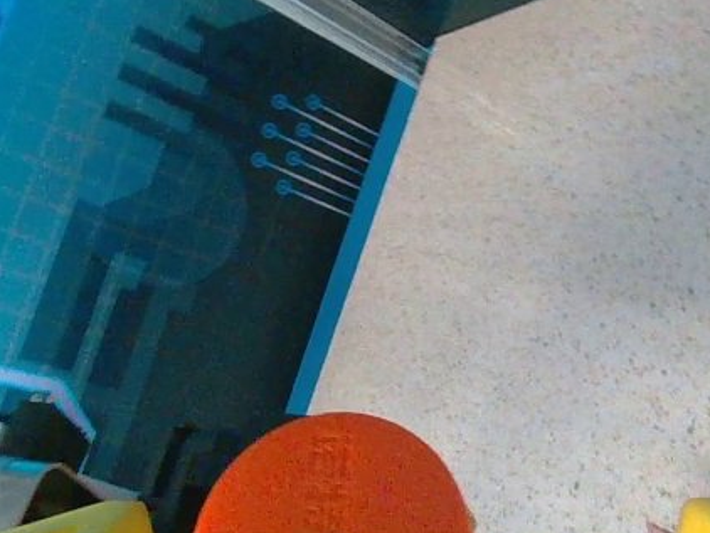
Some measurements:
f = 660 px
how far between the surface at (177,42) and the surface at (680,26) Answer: Around 51 centimetres
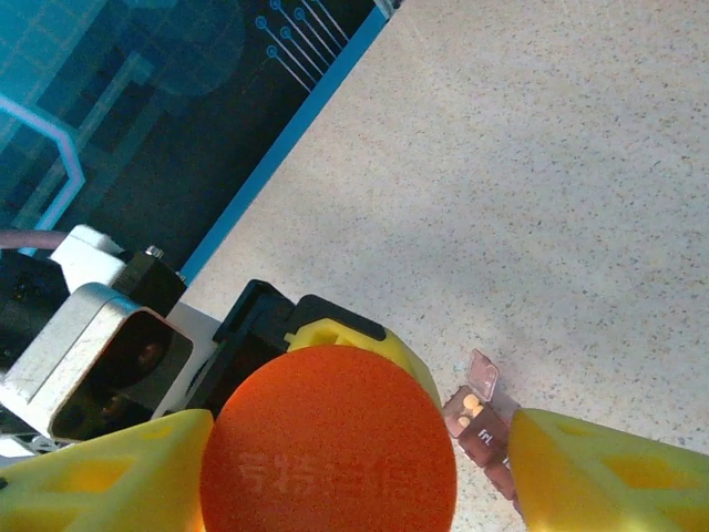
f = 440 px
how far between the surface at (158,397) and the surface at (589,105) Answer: Around 45 centimetres
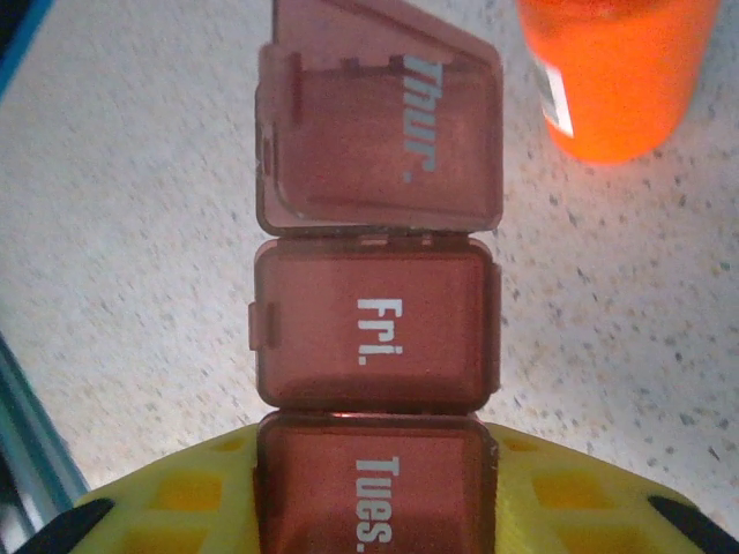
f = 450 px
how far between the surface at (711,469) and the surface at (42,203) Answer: Around 47 centimetres
